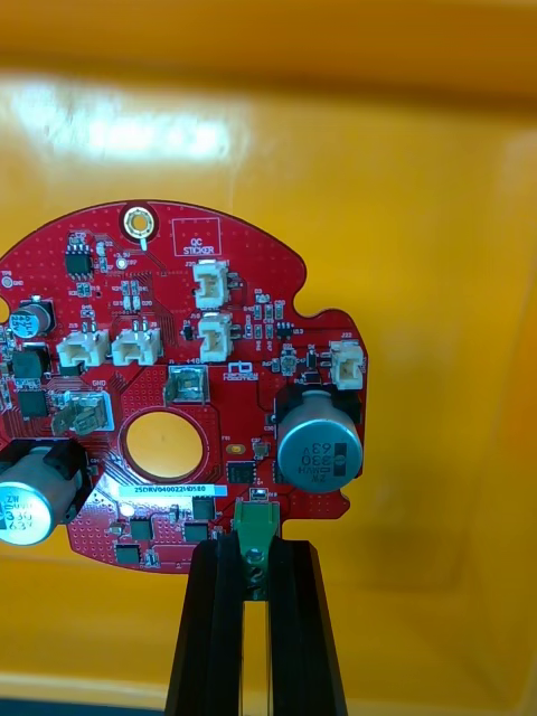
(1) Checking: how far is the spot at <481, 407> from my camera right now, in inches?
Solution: About 9.0 inches.
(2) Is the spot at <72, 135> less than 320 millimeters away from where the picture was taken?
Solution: Yes.
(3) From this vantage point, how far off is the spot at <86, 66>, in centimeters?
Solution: About 18.5 centimeters.
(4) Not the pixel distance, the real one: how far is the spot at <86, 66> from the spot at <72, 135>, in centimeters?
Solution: About 2.9 centimeters.
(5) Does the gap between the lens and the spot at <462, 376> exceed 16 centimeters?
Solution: Yes.
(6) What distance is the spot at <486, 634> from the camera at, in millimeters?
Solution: About 234 millimeters.
